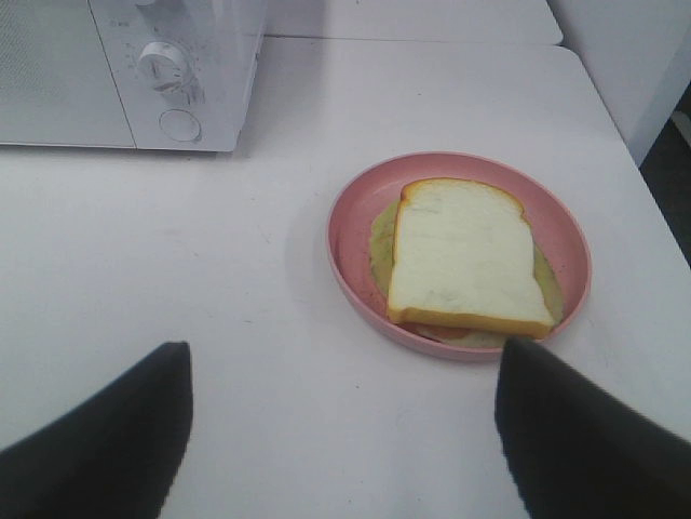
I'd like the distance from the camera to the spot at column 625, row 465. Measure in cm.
7 centimeters

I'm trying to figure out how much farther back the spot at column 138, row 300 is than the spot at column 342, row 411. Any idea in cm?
6 centimeters

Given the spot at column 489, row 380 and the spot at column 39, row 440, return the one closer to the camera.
the spot at column 39, row 440

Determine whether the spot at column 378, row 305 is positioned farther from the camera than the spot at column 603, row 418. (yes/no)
yes

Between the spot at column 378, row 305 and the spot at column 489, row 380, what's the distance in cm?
10 centimeters

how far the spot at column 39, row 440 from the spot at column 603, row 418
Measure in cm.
8 centimeters

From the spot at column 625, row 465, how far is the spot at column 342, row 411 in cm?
31 centimeters

